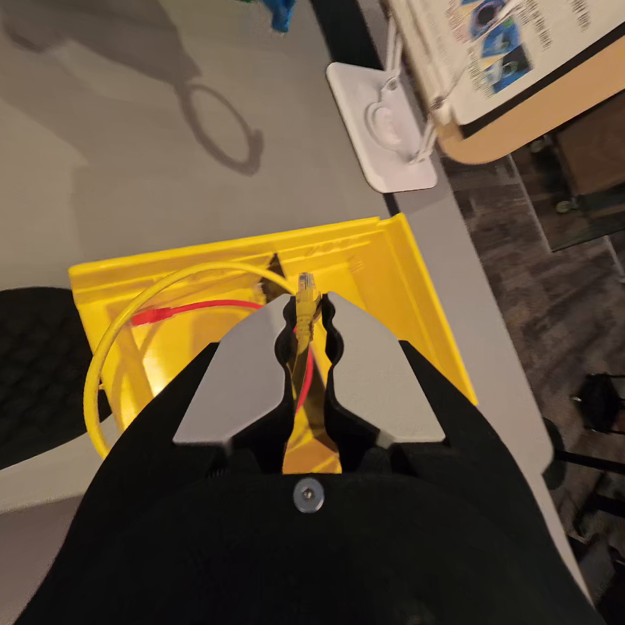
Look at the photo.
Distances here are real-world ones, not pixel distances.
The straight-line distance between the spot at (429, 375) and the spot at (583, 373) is 280.2 centimetres.
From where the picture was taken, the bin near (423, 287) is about 27.9 centimetres away.
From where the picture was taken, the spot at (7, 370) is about 19.1 centimetres away.
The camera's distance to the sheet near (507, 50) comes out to 24.8 centimetres.
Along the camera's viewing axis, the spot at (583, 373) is 198.2 centimetres out.
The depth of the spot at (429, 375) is 8.1 centimetres.
